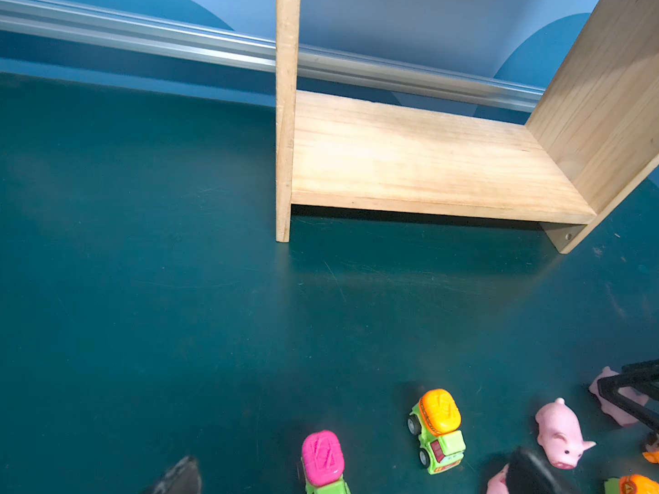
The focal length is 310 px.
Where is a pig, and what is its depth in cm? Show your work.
Position in the image: (559, 438)
Opposite edges: (543, 447), (578, 423)
Size in the image = √((578 - 543)² + (447 - 423)²) = 42 px
Real size ≈ 3.5 cm
Distance = focal length × real size / size in the image = 310 × 3.5 / 42 = 25.8 cm
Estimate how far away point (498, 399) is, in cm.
28.3
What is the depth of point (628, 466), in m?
0.273
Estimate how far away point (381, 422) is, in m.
0.250
